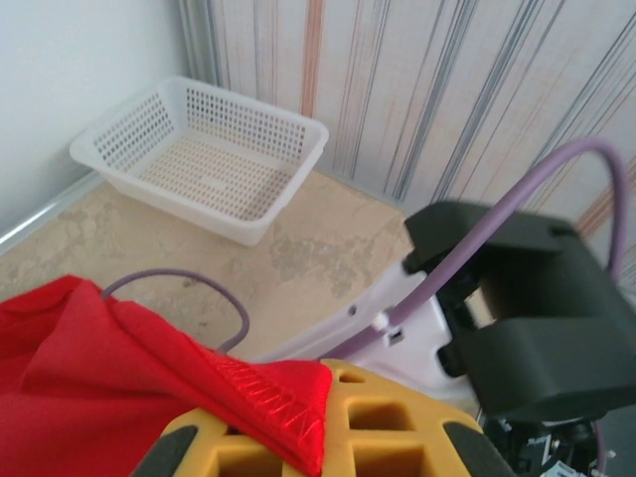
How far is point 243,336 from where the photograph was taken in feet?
1.760

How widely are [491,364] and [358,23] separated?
0.588 meters

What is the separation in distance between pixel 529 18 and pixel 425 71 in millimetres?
149

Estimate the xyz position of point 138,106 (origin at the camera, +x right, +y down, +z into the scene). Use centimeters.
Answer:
(-31.1, -22.9, 68.1)

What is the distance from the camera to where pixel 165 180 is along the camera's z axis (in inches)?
27.35

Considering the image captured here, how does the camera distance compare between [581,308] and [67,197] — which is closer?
[581,308]

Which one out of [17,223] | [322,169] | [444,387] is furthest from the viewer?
[322,169]

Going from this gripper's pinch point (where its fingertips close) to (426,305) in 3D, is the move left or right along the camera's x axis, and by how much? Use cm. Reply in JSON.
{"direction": "right", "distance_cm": 4.9}

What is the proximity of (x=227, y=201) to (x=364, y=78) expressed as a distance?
12.36 inches

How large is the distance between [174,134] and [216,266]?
0.321m

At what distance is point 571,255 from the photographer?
19.8 centimetres

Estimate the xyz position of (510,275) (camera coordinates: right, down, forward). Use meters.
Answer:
(0.105, 0.021, 0.207)

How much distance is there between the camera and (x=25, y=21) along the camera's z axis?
56.0cm

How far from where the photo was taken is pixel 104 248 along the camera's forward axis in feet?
1.986

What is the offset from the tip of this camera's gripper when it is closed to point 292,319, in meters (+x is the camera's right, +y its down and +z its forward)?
(-0.032, 0.086, 0.465)

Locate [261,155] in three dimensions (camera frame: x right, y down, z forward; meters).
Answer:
(-0.100, -0.154, 0.743)

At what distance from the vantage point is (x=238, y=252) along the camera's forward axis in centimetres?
62.1

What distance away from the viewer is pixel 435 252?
17.2cm

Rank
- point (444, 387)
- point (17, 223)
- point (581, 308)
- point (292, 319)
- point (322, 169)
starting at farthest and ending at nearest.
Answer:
1. point (322, 169)
2. point (17, 223)
3. point (292, 319)
4. point (581, 308)
5. point (444, 387)

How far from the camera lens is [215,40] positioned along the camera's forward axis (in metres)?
0.761

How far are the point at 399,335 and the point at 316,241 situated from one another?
475mm

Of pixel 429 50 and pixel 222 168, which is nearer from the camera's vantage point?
pixel 429 50

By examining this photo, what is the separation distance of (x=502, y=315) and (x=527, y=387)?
0.081 metres

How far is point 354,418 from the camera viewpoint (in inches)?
2.84

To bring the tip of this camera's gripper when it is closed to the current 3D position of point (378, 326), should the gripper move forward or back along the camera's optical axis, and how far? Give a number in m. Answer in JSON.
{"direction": "forward", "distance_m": 0.084}

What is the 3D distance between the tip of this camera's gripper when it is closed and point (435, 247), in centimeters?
10.0

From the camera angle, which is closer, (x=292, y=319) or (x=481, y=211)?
(x=481, y=211)
